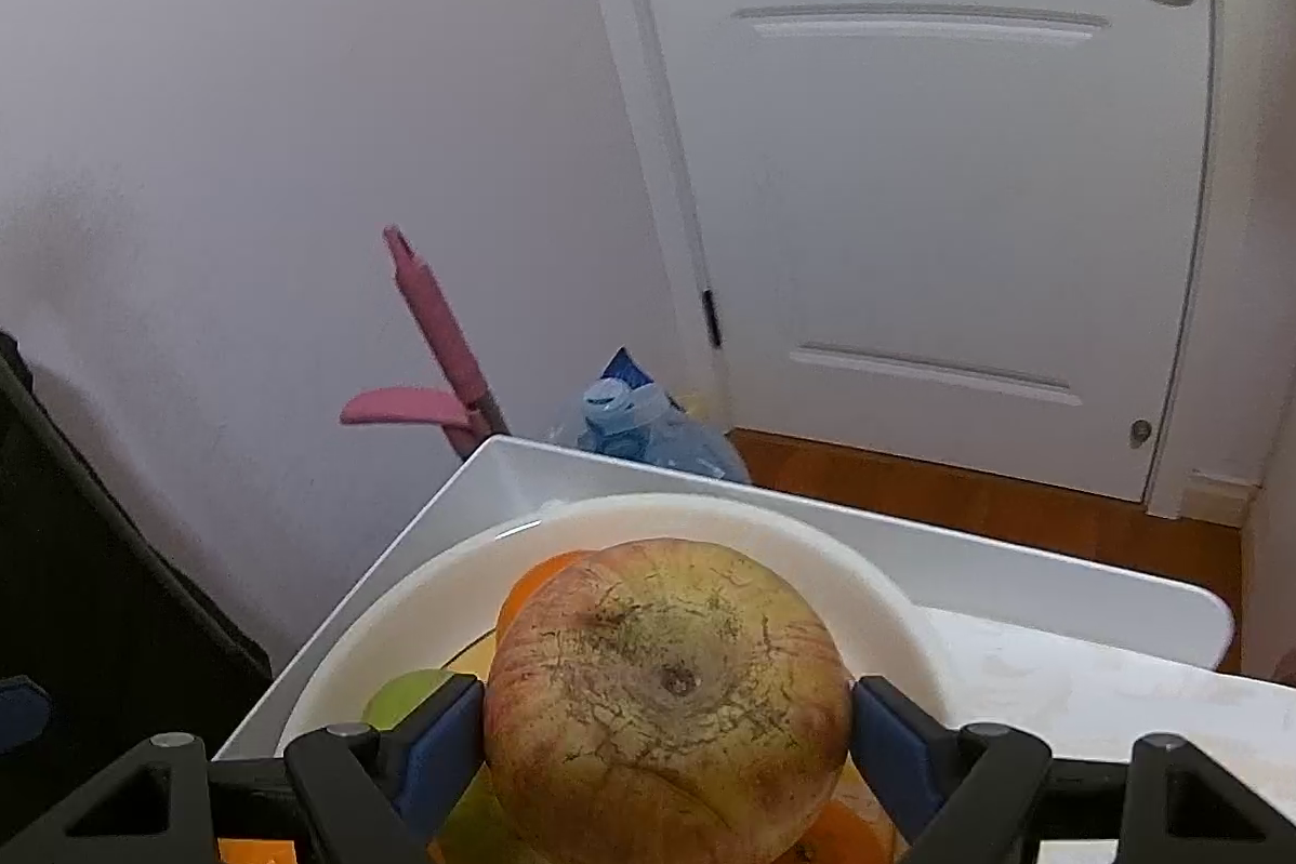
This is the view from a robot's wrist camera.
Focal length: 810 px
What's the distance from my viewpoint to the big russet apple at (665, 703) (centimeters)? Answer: 11.6 cm
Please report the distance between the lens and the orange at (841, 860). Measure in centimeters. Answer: 17.4 cm
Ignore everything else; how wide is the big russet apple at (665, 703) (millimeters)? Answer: 58 mm
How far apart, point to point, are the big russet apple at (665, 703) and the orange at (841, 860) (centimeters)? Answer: 9.0 cm
